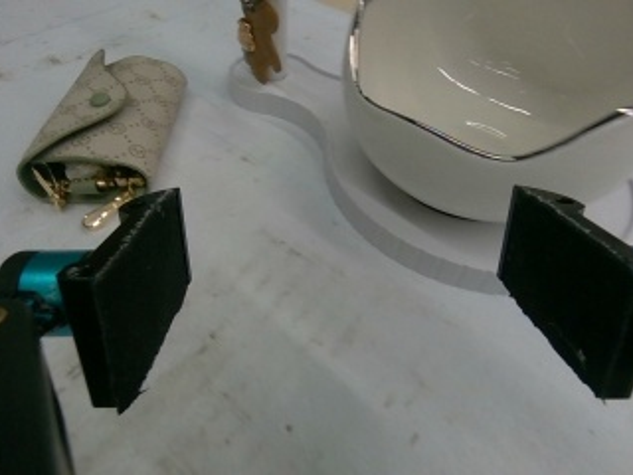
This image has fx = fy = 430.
Between the spot at (624, 285) and the spot at (477, 111), the one lying at greater depth is the spot at (477, 111).
The range from the camera to the spot at (566, 301) is 3.5 inches.
The depth of the spot at (135, 82) exceeds that of the spot at (125, 177) by 1.3 inches.
The spot at (311, 97) appears at a camera distance of 10.6 inches.
